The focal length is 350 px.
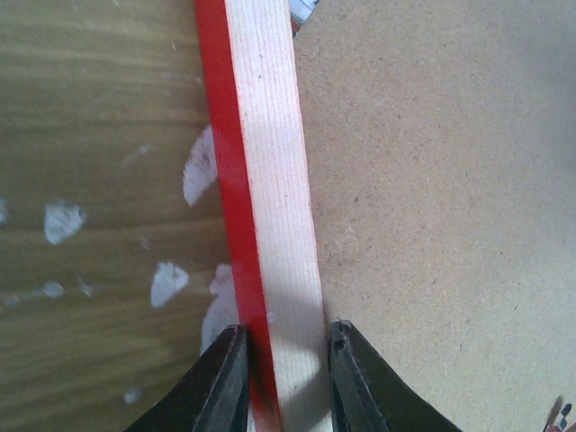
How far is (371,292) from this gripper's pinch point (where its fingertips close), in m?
0.031

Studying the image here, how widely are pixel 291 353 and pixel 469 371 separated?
0.091m

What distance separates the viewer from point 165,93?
85mm

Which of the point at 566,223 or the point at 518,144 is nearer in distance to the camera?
the point at 518,144

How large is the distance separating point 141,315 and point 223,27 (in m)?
0.069

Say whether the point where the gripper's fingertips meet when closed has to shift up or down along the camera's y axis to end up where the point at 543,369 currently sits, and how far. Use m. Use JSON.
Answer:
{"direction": "down", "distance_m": 0.035}

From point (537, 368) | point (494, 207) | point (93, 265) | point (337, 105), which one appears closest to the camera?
point (93, 265)

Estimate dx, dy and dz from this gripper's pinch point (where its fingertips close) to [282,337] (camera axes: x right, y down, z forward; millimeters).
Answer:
(-2, -7, -14)

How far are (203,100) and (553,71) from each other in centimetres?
16.1

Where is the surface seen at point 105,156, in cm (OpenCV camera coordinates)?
(-4.1, -1.4, 8.0)

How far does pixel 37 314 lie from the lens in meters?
0.075

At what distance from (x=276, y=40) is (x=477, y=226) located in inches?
4.04

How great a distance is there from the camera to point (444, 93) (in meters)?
0.121

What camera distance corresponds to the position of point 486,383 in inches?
5.54

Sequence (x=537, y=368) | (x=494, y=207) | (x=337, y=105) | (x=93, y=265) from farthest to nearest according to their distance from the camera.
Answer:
1. (x=537, y=368)
2. (x=494, y=207)
3. (x=337, y=105)
4. (x=93, y=265)

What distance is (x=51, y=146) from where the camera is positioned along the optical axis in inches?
2.95

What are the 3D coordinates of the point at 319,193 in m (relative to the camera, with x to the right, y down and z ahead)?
(0.009, -0.008, 0.099)

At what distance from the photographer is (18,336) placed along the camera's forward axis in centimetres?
7.4

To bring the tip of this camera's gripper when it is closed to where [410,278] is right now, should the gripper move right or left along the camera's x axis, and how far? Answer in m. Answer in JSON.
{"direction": "right", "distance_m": 0.040}

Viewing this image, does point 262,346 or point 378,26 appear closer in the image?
point 262,346

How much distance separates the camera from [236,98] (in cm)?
7.5

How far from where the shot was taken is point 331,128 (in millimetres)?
100

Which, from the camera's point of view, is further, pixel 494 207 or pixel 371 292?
pixel 494 207

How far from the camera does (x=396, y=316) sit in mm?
115

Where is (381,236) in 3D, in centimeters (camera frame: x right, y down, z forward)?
(3.0, 0.5, 11.0)

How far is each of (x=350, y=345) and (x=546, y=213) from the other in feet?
0.438

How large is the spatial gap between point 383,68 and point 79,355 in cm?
11.2
